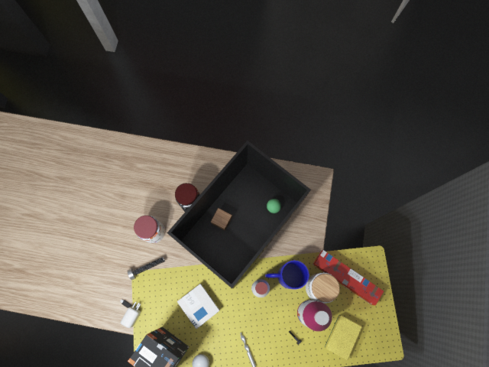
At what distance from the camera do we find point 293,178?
986mm

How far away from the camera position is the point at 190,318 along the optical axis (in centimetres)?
103.8

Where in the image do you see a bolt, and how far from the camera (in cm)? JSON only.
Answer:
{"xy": [144, 268], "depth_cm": 107.6}

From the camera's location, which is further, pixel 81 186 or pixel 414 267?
pixel 414 267

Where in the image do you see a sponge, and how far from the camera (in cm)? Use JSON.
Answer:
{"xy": [343, 337], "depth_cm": 102.9}

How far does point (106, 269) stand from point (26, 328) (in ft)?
3.274

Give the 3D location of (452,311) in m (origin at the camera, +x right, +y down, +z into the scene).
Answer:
(0.511, 0.314, 0.992)

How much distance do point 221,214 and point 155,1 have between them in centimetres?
161.2

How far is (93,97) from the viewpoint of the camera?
2068mm

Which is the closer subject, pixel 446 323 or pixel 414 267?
pixel 446 323

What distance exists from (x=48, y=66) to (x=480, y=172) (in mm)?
2040

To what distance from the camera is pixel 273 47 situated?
2143 mm

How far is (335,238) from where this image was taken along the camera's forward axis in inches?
74.52

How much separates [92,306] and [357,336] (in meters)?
0.696

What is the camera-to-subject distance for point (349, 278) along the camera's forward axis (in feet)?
3.468

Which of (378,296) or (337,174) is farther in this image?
(337,174)

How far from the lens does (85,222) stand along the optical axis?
1.129 m

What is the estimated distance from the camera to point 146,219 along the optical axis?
3.368 feet

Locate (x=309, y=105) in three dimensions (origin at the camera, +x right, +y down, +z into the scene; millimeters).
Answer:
(329, -399, 2062)
